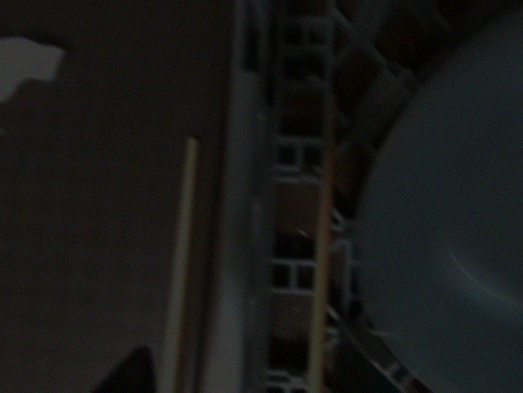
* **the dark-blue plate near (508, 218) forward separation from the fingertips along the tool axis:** 5.3 inches
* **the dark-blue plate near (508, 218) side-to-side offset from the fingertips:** 5.5 inches right
